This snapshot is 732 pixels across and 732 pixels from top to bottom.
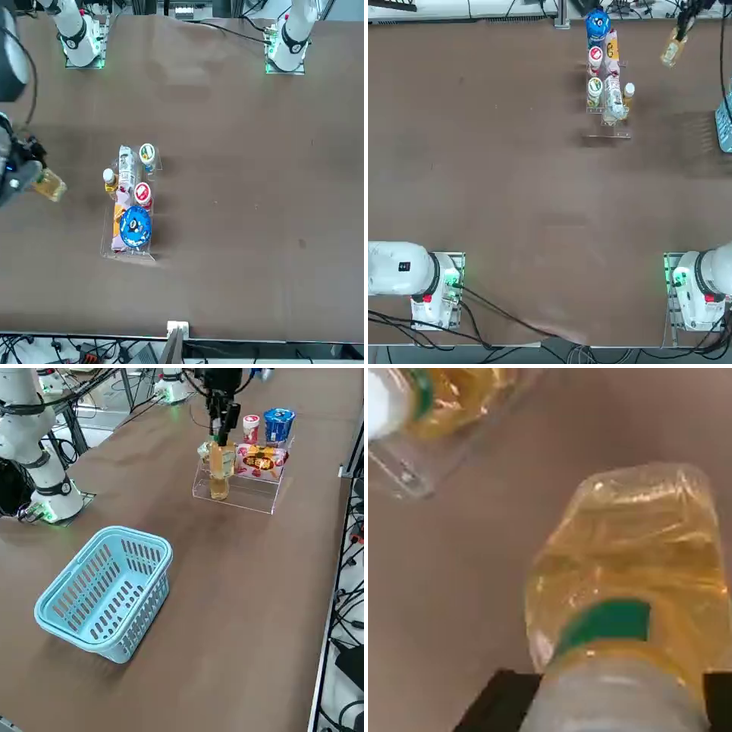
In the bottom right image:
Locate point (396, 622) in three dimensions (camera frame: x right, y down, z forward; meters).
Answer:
(-0.125, 0.059, 0.561)

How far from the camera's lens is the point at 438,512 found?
517 millimetres

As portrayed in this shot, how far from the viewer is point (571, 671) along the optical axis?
0.12 meters

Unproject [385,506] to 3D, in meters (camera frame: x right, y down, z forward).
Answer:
(-0.128, -0.036, 0.525)

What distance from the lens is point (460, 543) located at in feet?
1.71

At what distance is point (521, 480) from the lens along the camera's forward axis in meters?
0.49

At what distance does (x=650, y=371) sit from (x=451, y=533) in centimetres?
20.4

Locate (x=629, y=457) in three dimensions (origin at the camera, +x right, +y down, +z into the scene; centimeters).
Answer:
(5.9, -6.9, 46.5)

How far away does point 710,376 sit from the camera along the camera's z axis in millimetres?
431

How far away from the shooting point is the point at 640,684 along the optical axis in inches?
4.50

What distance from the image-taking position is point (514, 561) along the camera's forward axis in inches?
20.34

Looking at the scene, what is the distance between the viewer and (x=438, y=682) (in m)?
0.57

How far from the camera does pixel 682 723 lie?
4.29 inches

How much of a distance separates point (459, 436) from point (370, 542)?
118 mm

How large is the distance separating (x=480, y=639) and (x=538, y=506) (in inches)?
5.08

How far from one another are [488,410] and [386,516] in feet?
0.40
